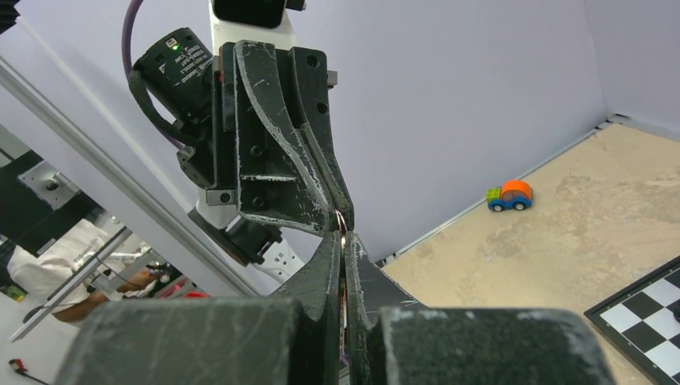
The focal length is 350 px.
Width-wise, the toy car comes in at 0.061 metres.
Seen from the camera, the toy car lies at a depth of 0.794 metres.
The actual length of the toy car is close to 0.097 metres.
